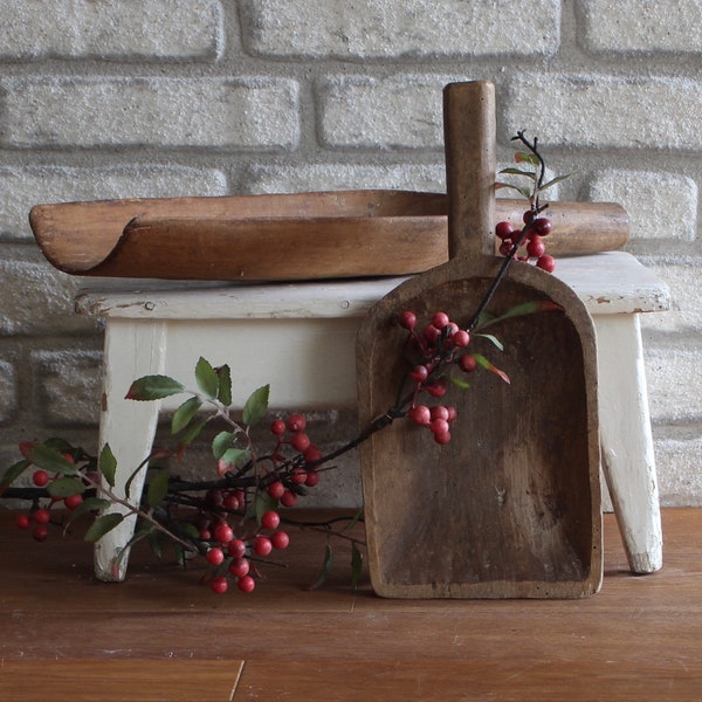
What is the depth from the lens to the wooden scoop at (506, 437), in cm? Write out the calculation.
Edge pixels: (467, 81), (486, 597)
Physical size parallel to the image plane ~ 31.8 cm
Size in pixels = sqrt((486 - 467)**2 + (597 - 81)**2) = 516 px
Focal length ~ 1930 px
Distance = focal length * physical size / size in pixels = 1930 * 31.8 / 516 = 118.9 cm
